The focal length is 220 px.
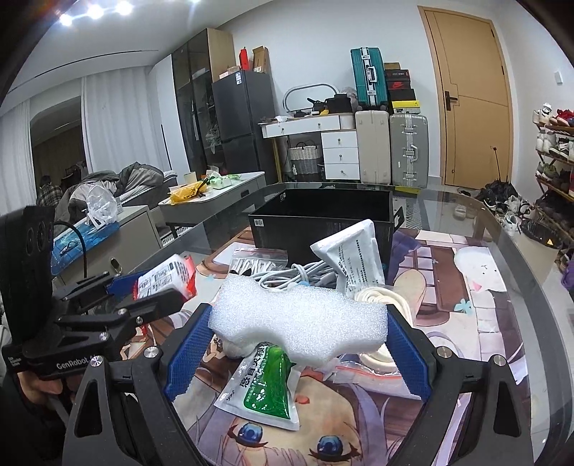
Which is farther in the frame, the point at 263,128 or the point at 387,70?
the point at 263,128

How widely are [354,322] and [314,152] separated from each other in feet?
7.192

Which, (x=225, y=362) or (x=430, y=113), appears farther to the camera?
(x=430, y=113)

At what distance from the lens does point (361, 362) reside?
159 millimetres

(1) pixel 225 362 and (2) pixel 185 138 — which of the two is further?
(2) pixel 185 138

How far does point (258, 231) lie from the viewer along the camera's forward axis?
27.9 cm

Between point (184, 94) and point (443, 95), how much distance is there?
3.163 m

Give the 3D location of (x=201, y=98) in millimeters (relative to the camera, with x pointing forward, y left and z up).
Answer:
(2167, 1250, 1942)

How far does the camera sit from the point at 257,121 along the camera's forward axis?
6.842ft

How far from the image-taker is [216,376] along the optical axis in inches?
6.28

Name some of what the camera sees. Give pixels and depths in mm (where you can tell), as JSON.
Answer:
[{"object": "cream rope coil", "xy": [380, 301]}, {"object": "white foam block", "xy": [301, 322], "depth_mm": 99}, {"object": "open black box", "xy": [323, 222], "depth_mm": 239}, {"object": "white pouch", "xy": [354, 258], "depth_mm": 211}, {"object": "printed mat", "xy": [448, 286], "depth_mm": 213}]

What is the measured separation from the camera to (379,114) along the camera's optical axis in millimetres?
1538

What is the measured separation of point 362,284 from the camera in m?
0.217

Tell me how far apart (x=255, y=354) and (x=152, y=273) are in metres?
0.113

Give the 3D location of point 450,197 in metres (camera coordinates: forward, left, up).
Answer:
(0.506, -0.433, 0.145)

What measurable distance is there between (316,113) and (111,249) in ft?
6.550

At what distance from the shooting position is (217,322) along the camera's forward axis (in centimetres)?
10.1

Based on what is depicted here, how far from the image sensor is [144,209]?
0.641m
